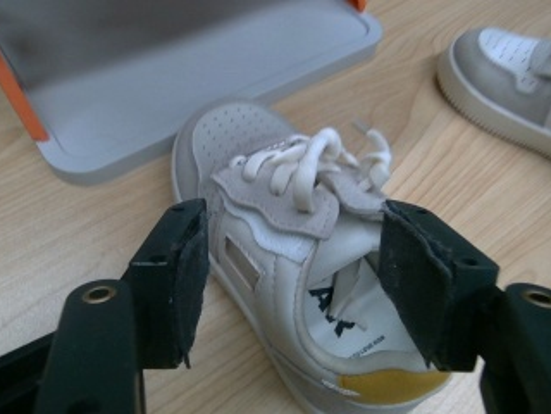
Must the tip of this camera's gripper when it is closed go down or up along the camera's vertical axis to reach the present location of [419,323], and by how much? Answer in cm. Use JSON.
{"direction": "down", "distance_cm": 1.8}

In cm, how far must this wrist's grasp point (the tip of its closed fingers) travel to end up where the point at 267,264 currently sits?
1.9

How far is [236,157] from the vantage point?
5.80 inches

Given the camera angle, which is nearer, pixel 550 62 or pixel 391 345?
pixel 391 345

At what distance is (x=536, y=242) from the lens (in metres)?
0.22

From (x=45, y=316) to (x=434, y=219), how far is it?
0.16m

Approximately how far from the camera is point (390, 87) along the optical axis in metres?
0.26

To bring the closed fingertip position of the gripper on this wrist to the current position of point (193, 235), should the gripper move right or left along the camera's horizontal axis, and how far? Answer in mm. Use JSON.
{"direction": "left", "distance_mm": 23}

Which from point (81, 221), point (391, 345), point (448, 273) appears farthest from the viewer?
point (81, 221)

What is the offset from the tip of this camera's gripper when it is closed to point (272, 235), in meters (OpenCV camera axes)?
(-0.005, 0.002, 0.014)

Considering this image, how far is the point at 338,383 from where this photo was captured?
0.11m

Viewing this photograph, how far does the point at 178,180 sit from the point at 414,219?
11.3cm

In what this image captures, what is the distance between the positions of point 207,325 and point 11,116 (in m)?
0.16

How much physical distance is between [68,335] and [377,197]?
0.344 feet

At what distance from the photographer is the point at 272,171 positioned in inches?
5.41

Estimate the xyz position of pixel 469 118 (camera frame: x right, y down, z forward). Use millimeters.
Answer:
(132, -60, 260)

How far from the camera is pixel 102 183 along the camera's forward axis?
0.19 meters

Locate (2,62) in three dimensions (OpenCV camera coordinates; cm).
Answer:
(-12.4, -6.5, 16.3)

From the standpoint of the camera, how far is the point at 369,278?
15.8 cm

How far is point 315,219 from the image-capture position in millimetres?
125

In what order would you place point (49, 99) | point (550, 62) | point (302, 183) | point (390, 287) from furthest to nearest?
point (550, 62) → point (49, 99) → point (302, 183) → point (390, 287)

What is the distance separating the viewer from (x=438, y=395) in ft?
0.55

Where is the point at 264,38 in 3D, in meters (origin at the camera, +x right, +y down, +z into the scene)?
(-0.008, -0.114, 0.252)

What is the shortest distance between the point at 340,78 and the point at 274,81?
0.174 feet

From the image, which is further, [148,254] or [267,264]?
[267,264]

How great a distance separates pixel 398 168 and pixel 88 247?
177mm
